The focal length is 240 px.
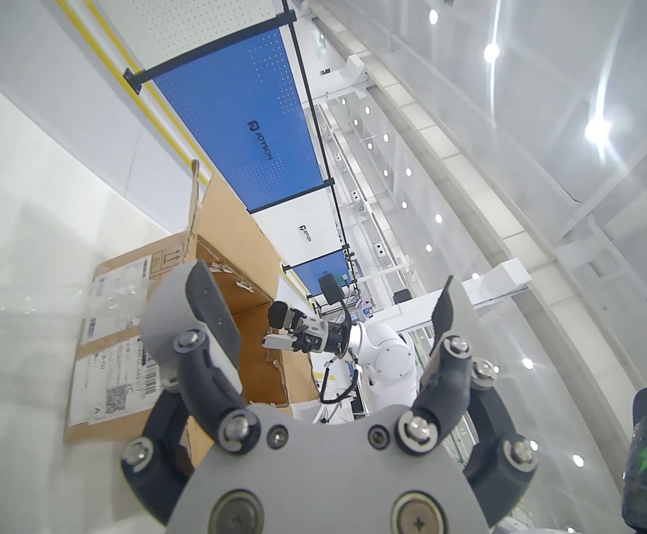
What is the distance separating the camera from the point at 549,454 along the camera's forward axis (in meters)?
4.527

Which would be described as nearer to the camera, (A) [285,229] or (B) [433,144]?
(A) [285,229]

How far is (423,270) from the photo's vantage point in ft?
22.442

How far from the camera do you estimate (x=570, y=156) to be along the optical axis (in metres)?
3.571

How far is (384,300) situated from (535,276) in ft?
10.916

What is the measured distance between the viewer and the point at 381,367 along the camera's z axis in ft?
1.425

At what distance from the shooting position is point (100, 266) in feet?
1.121

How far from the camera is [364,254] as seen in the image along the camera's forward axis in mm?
7125

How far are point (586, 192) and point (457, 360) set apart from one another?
549.6 cm

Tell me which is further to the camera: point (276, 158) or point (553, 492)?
point (553, 492)

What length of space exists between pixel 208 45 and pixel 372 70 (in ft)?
23.849

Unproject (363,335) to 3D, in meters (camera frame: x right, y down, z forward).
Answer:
(0.063, 0.124, 0.437)

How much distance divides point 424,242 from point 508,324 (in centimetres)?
294.1

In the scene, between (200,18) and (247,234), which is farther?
(200,18)

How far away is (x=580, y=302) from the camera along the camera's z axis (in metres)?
4.051

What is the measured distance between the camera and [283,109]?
75.05 inches

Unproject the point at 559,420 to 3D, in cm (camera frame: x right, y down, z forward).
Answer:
(453.2, 303.8, 433.0)

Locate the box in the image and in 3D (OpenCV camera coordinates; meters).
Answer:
(126, 323), at (-0.258, 0.072, 0.294)
